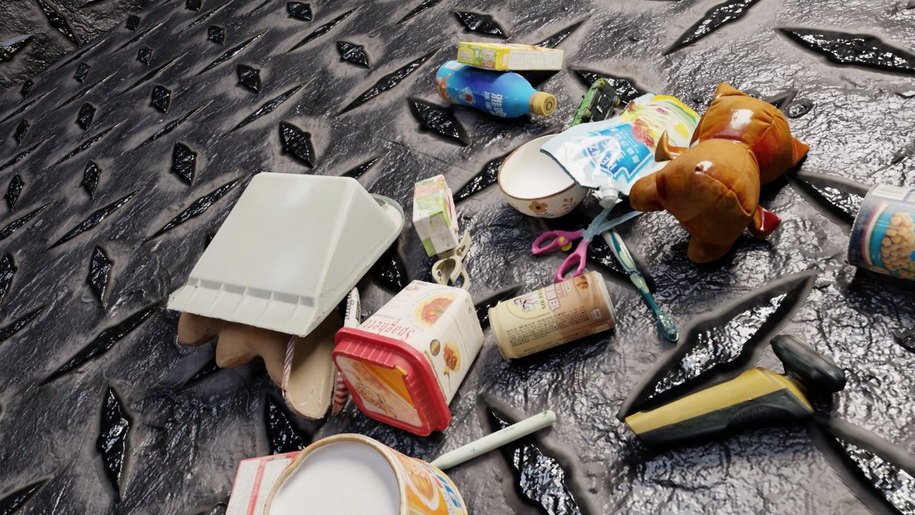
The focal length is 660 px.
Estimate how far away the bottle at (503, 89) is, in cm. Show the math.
Edges: (435, 79), (556, 105)
Physical size ≈ 18.2 cm
Size in the image = √((556 - 435)² + (105 - 79)²) = 124 px
Depth = focal length · physical size / size in the image = 660 · 18.2 / 124 = 96.9 cm
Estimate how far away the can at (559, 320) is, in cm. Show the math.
Edges: (494, 335), (610, 297)
Physical size ≈ 12.0 cm
Size in the image = √((610 - 494)² + (335 - 297)²) = 122 px
Depth = focal length · physical size / size in the image = 660 · 12.0 / 122 = 64.9 cm
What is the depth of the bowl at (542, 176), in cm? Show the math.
Edges: (519, 146), (560, 217)
Physical size ≈ 9.7 cm
Size in the image = √((560 - 519)² + (217 - 146)²) = 82 px
Depth = focal length · physical size / size in the image = 660 · 9.7 / 82 = 78.1 cm
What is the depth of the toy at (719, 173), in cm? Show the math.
Edges: (799, 140), (690, 260)
Physical size ≈ 16.4 cm
Size in the image = √((799 - 690)² + (260 - 140)²) = 162 px
Depth = focal length · physical size / size in the image = 660 · 16.4 / 162 = 66.8 cm
